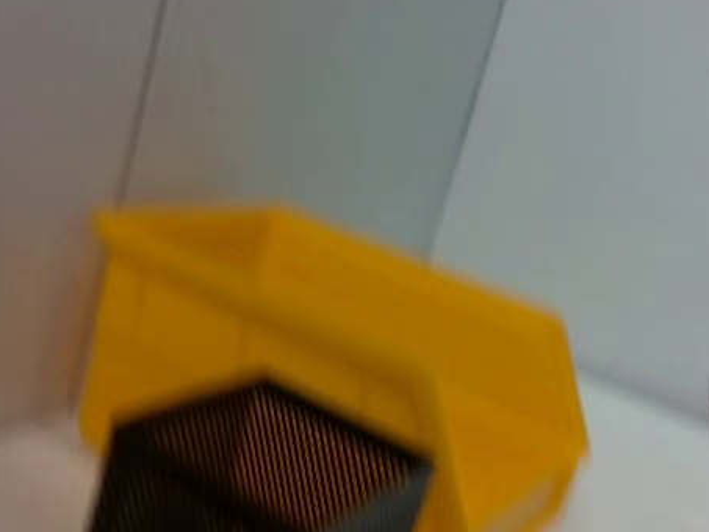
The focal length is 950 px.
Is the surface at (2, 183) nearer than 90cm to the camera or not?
Yes.
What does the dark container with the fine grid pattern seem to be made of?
It seems to be made of black metal mesh.
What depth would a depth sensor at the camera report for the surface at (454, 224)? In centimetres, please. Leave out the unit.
82
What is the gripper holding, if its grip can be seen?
No grip is visible
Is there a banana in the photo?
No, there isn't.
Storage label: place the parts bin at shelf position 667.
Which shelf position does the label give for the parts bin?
The label gives shelf position 667.
